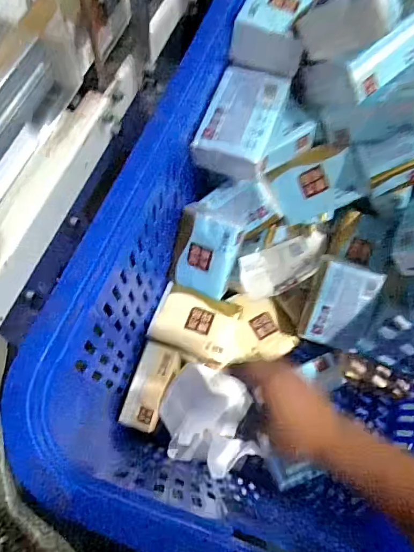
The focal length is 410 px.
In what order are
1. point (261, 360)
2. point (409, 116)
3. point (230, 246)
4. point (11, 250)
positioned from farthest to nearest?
point (261, 360) > point (230, 246) > point (409, 116) > point (11, 250)

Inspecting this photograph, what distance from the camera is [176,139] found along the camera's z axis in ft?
1.541

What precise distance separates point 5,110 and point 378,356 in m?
0.548

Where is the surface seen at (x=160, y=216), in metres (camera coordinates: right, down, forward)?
(-0.055, -0.071, 0.493)

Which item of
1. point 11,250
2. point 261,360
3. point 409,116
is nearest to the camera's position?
point 11,250

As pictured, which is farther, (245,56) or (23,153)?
(245,56)

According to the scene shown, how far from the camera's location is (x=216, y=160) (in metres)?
0.500

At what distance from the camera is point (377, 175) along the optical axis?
20.52 inches

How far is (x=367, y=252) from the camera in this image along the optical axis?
2.034ft

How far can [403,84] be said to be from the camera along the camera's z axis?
0.467 metres

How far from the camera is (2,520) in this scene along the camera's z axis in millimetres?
293

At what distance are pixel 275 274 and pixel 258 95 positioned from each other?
24.2 cm

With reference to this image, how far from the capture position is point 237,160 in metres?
0.491

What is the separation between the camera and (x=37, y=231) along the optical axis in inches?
16.20

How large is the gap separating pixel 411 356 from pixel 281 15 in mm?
479

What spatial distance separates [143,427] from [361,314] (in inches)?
13.44

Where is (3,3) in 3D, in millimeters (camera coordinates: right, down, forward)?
(-194, -259, 392)

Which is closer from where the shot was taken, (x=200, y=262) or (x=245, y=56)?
(x=245, y=56)

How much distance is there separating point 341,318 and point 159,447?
0.317 m

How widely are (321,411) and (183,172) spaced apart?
1.056 feet

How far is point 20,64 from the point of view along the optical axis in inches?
13.06

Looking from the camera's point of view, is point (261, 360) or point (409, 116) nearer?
point (409, 116)

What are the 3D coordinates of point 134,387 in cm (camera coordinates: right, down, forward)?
(-10.0, 15.4, 57.1)
